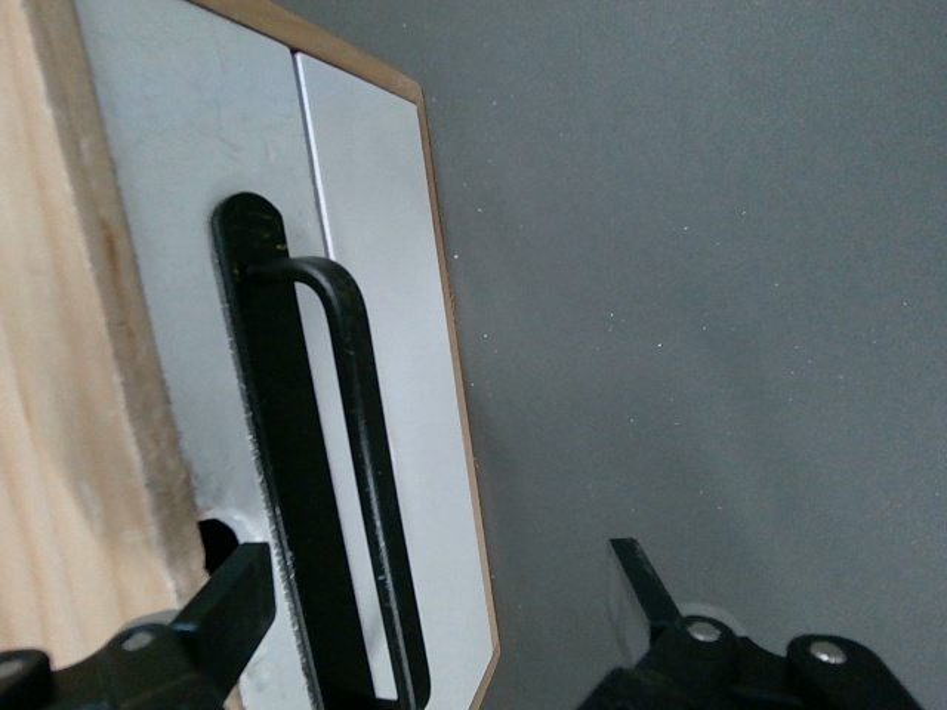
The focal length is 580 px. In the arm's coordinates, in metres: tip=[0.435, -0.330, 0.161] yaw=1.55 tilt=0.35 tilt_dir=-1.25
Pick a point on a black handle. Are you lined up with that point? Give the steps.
Black handle: at (261, 272)
Going straight down, the gripper lands at: (557, 412)
Offset right in the picture ~ -0.056 m
Offset up in the picture ~ 0.087 m
Picture right, in the arm's axes = (cos(yaw), sin(yaw)) = (cos(1.55), sin(1.55)) = (0.021, 1.000)
Picture up, in the arm's axes = (-sin(yaw), cos(yaw)) = (-1.000, 0.021)
Move = offset right * picture right + offset up * picture up = -0.056 * (0.021, 1.000) + 0.087 * (-1.000, 0.021) = (-0.088, -0.054) m
Goal = tip + move = (0.435, -0.330) + (-0.088, -0.054) = (0.347, -0.384) m
Distance to move = sqrt((-0.088)**2 + (-0.054)**2) = 0.103 m
Lined up (within 0.02 m)? 0.103 >= 0.02, so no
